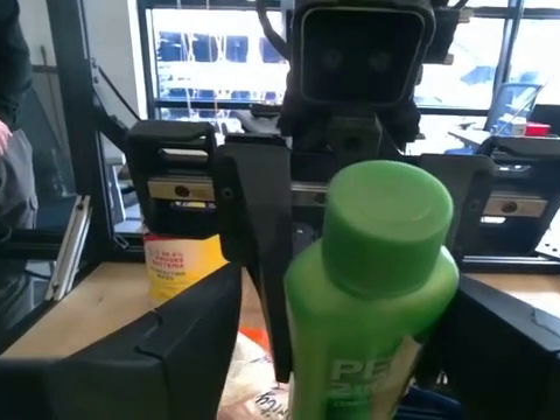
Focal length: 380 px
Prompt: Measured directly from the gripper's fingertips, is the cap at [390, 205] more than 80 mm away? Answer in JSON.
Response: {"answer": false}

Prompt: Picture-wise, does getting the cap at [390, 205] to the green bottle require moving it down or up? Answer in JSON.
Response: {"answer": "down"}

